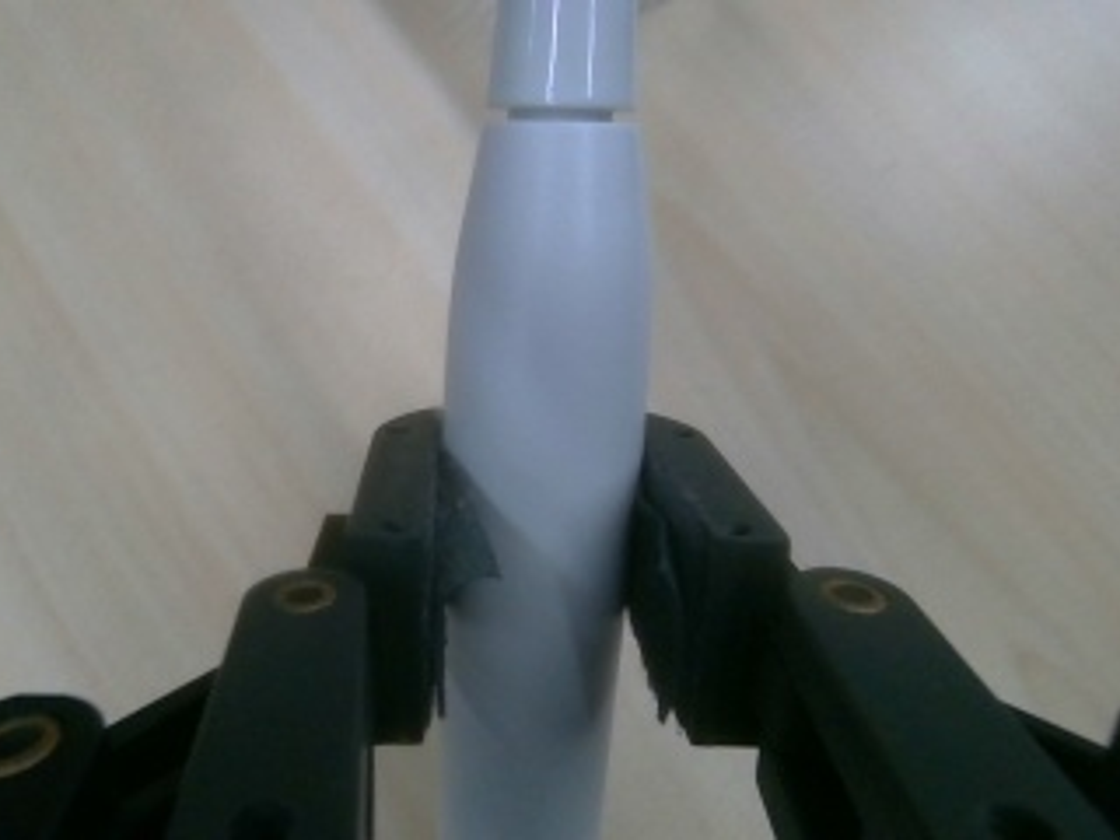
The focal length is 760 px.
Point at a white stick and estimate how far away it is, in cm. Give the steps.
Location: (547, 348)
Opposite edges: (445, 416), (641, 423)
Span in the image = √((641 − 445)² + (423 − 416)²) = 196 px
Physical span ≈ 2.3 cm
Distance = focal length × physical span / span in the image = 760 × 2.3 / 196 = 8.9 cm
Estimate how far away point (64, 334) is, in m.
0.19
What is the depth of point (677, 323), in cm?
20.3
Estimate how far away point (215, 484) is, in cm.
18.3
